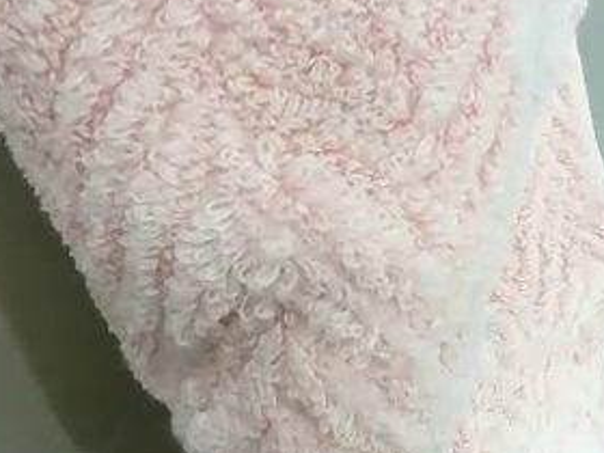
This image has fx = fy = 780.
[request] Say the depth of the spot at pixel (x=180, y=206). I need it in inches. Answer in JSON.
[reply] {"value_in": 3.6}
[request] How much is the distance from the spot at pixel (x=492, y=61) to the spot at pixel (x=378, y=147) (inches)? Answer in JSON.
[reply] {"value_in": 0.8}
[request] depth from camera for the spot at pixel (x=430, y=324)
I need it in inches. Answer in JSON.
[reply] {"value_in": 3.8}
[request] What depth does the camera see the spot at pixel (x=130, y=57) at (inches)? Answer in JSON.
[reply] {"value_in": 3.5}
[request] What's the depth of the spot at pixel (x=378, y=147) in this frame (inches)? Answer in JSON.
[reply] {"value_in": 3.7}
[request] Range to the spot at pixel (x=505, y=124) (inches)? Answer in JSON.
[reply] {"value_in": 3.9}
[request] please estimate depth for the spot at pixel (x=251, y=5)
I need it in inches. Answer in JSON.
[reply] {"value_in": 3.6}
